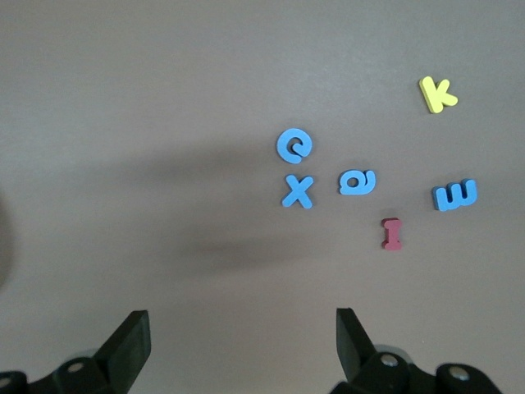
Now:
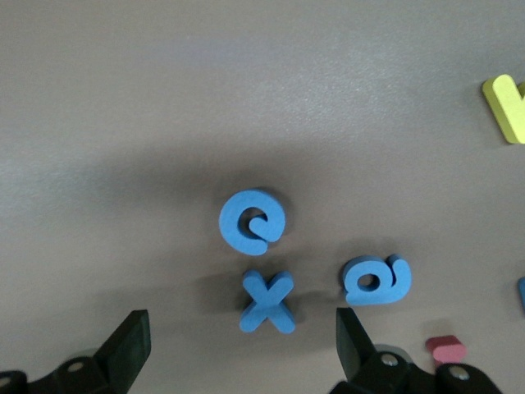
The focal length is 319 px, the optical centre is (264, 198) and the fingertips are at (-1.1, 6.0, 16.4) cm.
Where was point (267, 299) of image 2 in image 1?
[298, 188]
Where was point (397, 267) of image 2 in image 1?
[368, 174]
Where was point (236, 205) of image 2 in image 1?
[286, 136]
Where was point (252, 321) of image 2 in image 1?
[289, 201]
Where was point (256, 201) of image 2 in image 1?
[297, 134]
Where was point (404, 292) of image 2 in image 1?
[371, 189]
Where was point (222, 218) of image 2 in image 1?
[278, 143]
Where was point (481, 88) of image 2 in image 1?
[418, 82]
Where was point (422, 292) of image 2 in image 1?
[381, 190]
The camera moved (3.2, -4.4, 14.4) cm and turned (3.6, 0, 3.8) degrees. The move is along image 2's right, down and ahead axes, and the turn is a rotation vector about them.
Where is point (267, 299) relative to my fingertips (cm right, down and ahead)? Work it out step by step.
Same point in image 1: (298, 188)
Lens distortion: small
Without the rotation = (298, 188) rotated by (-3.6, 0, -3.8) degrees = (298, 206)
Parallax in y = 206 - 299 = -93 px
Pixels from centre = 206 - 198 = 8 px
Depth = (focal length × move down - pixels from centre × move ahead) / parallax = (319 × (-4.4) - 8 × 14.4) / (-93) = (-1403.6 - 115.2) / (-93) = -1518.8 / (-93) = 16.3 cm
Right of the camera = (x - centre x) × depth / focal length = (267 - 264) × 16.3 / 319 = 0.2 cm
Down from the camera = (y - centre y) × depth / focal length = (299 - 198) × 16.3 / 319 = 5.2 cm
From the fingertips = (right, down, depth) - fingertips = (0.2, 5.2, 16.3) - (-1.1, 6.0, 16.4) = (1.3, -0.8, -0.1) cm
Between the fingers? yes
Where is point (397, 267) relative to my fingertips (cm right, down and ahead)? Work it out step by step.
Same point in image 1: (368, 174)
Lens distortion: small
Without the rotation = (368, 174) rotated by (-3.6, 0, -3.8) degrees = (366, 187)
Parallax in y = 187 - 267 = -80 px
Pixels from centre = 187 - 198 = -11 px
Depth = (focal length × move down - pixels from centre × move ahead) / parallax = (319 × (-4.4) - (-11) × 14.4) / (-80) = (-1403.6 - (-158.4)) / (-80) = -1245.2 / (-80) = 15.6 cm
Right of the camera = (x - centre x) × depth / focal length = (397 - 264) × 15.6 / 319 = 6.5 cm
Down from the camera = (y - centre y) × depth / focal length = (267 - 198) × 15.6 / 319 = 3.4 cm
From the fingertips = (right, down, depth) - fingertips = (6.5, 3.4, 15.6) - (-1.1, 6.0, 16.4) = (7.6, -2.6, -0.8) cm
Between the fingers? no
